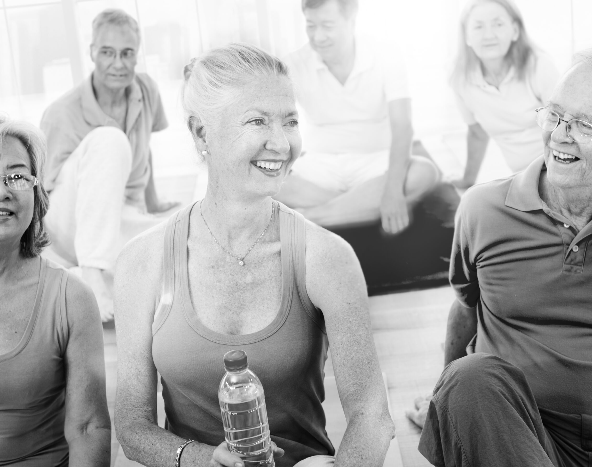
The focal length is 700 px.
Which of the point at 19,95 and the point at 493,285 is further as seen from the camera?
the point at 19,95

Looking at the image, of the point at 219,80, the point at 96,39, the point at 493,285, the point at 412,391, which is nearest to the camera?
the point at 219,80

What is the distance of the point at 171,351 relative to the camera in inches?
58.4

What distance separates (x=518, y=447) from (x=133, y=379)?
812mm

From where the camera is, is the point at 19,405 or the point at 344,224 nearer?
the point at 19,405

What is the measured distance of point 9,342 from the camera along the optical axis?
1601 mm

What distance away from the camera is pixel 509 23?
10.3ft

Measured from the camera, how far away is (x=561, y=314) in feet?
5.49

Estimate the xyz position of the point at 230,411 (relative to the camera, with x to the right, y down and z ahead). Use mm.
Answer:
(-127, 348, 1364)

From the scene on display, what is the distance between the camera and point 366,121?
3219 millimetres

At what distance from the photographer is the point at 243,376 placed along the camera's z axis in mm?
1346

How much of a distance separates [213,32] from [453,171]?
128 centimetres

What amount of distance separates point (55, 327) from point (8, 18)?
1.98 metres

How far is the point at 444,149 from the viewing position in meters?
3.29

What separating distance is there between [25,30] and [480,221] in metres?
2.26

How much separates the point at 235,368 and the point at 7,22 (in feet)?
8.01

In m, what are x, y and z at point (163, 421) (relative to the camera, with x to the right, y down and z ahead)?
(-0.47, 0.66, 2.45)

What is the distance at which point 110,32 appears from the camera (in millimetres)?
3069

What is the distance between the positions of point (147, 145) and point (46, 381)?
1720mm

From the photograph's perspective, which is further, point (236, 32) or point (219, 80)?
point (236, 32)

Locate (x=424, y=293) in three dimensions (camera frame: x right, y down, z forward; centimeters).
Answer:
(62, 29, 339)

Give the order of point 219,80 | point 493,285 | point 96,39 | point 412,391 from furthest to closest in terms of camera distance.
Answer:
1. point 96,39
2. point 412,391
3. point 493,285
4. point 219,80

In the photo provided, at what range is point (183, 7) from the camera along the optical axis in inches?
121
